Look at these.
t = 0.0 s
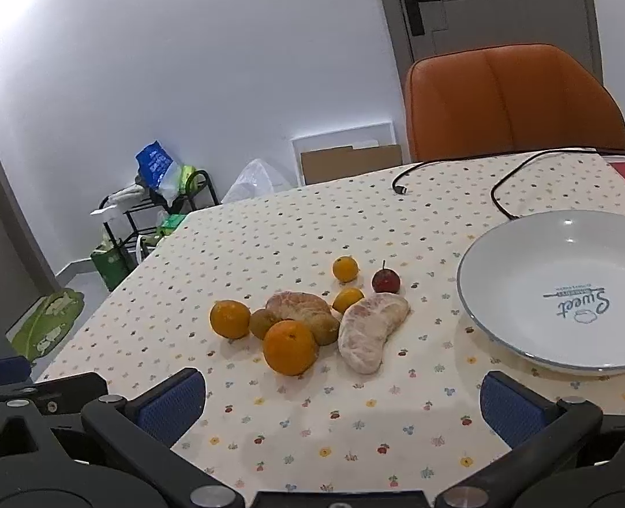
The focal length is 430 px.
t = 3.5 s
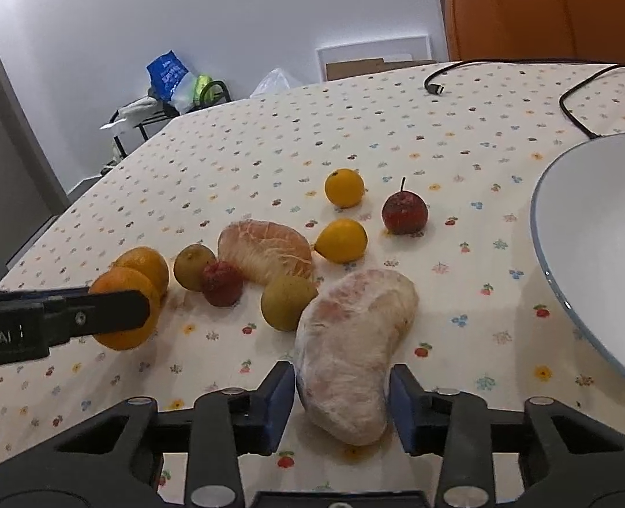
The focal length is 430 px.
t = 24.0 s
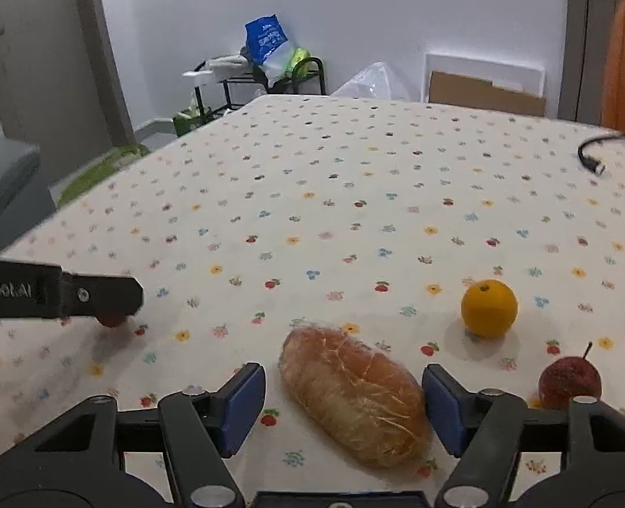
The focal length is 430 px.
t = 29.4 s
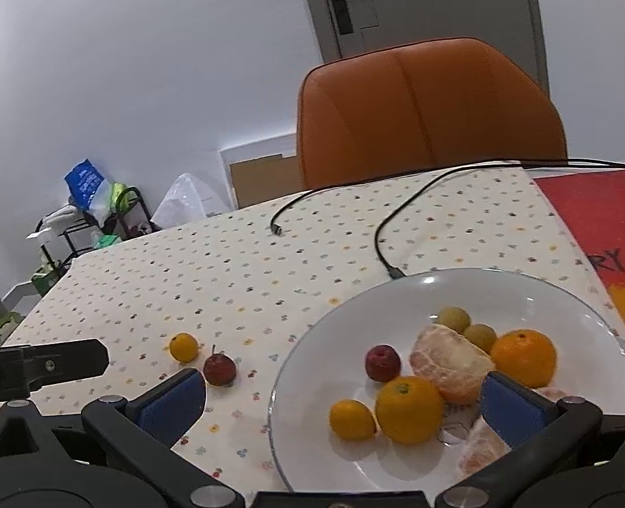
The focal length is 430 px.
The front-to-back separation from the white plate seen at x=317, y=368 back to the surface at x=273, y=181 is 1.5 meters.
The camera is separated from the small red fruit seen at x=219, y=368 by 0.3 meters.
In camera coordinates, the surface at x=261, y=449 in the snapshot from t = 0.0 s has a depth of 0.3 meters.
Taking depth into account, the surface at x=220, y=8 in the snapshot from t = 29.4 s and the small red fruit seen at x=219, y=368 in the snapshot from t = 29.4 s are 1.6 meters apart.
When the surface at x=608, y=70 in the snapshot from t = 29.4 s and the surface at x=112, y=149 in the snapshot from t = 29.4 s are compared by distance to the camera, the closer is the surface at x=608, y=70 in the snapshot from t = 29.4 s.
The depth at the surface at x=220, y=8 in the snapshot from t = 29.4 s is 1.5 meters.
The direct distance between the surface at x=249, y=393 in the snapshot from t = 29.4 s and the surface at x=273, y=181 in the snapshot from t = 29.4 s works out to 1.6 meters.
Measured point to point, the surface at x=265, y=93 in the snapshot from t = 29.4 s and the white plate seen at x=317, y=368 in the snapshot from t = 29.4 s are 1.6 meters apart.
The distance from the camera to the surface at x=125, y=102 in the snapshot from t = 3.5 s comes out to 2.1 meters.
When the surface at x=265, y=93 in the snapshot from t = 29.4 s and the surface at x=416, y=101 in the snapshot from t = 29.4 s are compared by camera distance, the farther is the surface at x=265, y=93 in the snapshot from t = 29.4 s.
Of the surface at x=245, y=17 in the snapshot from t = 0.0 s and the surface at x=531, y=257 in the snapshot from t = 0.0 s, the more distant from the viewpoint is the surface at x=245, y=17 in the snapshot from t = 0.0 s.
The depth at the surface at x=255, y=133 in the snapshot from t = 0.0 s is 2.0 meters.
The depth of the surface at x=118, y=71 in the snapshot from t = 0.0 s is 1.9 meters.
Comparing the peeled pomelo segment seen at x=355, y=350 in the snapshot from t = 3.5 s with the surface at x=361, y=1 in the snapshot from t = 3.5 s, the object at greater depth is the surface at x=361, y=1 in the snapshot from t = 3.5 s.
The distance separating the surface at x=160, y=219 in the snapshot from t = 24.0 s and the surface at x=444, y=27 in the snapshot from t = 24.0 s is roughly 1.5 meters.
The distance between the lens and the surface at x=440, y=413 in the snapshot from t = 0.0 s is 0.3 meters.
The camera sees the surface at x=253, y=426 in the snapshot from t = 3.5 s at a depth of 0.1 meters.
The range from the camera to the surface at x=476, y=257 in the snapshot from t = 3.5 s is 0.2 meters.
